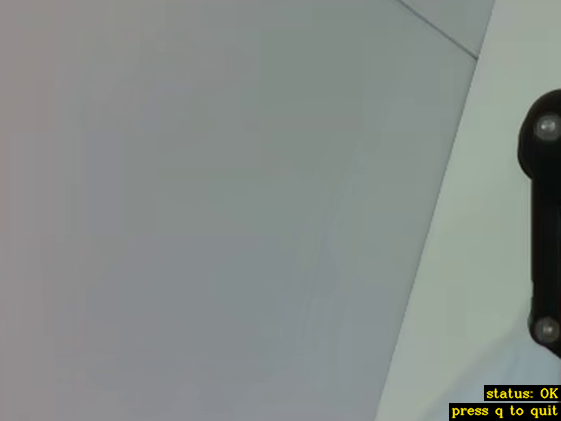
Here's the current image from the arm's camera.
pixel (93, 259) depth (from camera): 0.49 m.
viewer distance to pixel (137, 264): 0.50 m.
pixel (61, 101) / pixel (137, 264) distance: 0.09 m.
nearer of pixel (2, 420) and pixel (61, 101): Pixel (2, 420).
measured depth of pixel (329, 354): 0.54 m.
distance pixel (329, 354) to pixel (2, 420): 0.18 m.
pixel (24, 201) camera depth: 0.48 m.
